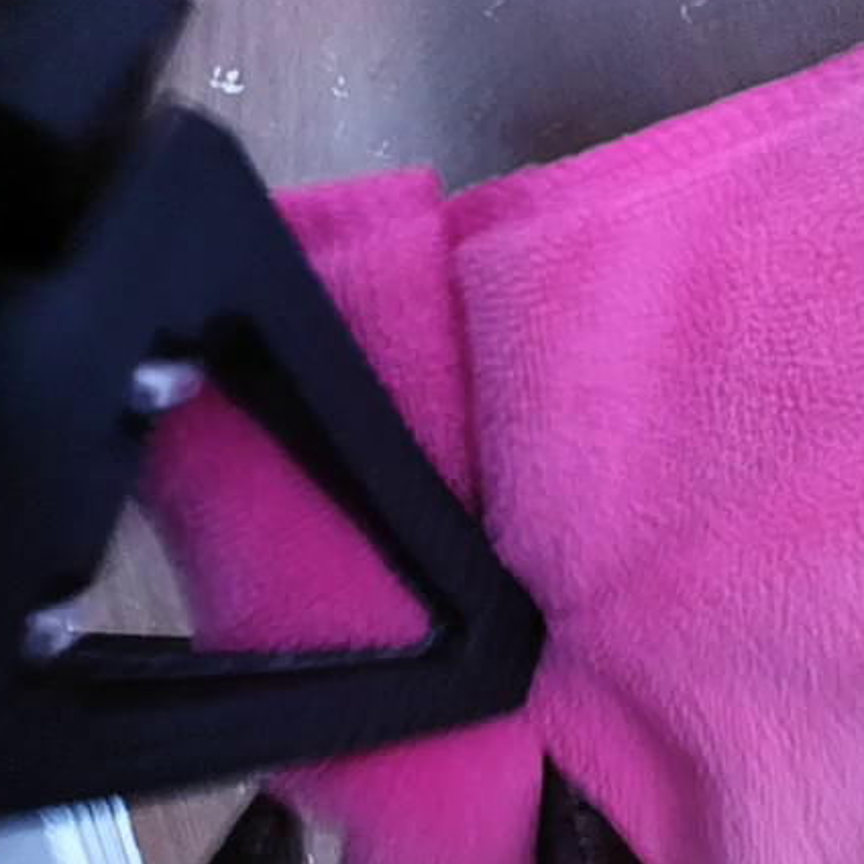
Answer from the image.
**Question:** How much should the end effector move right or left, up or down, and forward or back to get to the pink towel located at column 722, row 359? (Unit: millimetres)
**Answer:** right by 36, up by 65, forward by 12

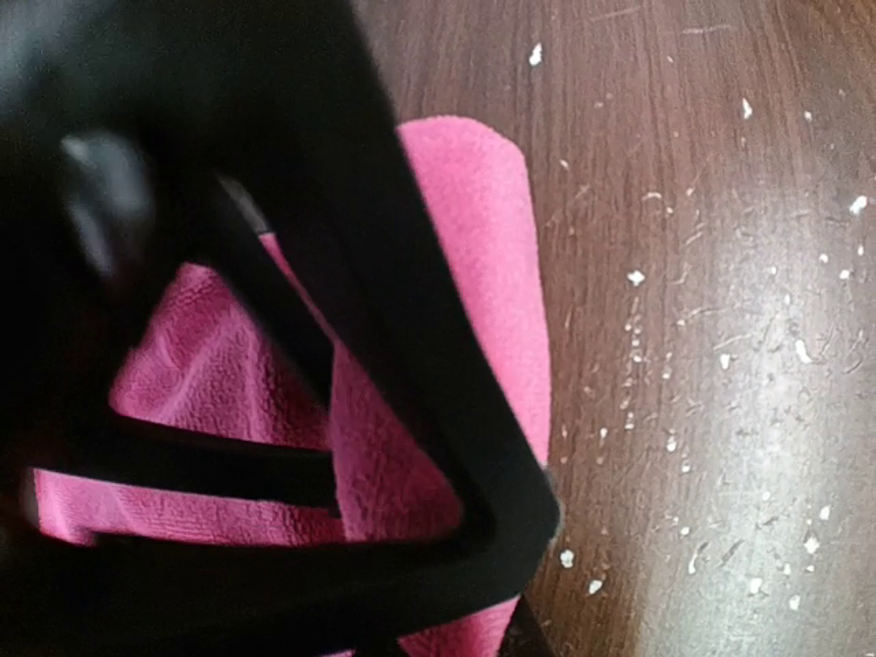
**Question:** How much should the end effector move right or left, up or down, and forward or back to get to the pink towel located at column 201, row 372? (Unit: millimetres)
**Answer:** left by 66, up by 34, forward by 32

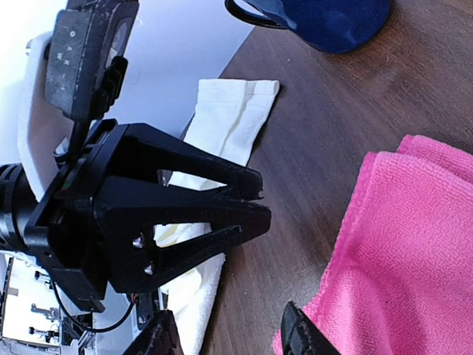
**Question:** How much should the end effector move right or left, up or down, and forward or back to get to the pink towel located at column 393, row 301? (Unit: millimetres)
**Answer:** right by 73, up by 0, forward by 2

